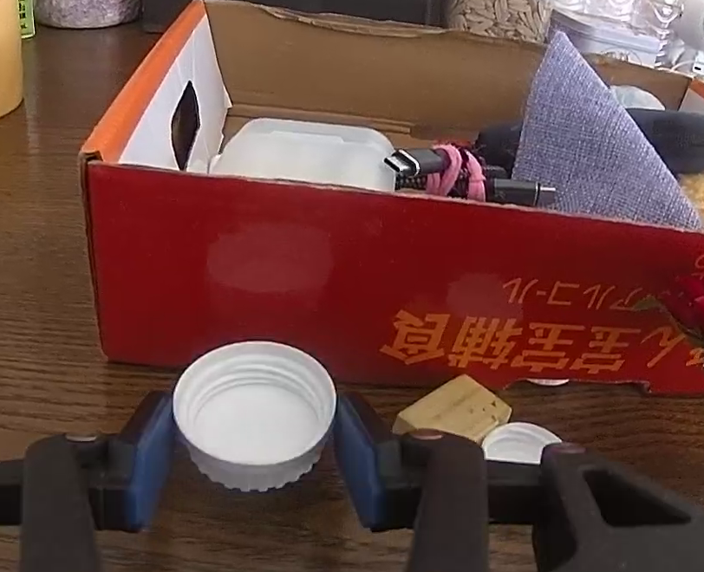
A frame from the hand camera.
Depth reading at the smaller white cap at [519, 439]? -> That's 184mm.
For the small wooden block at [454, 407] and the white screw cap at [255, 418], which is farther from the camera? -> The small wooden block, I'd say.
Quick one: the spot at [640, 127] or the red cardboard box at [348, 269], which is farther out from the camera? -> The spot at [640, 127], by depth.
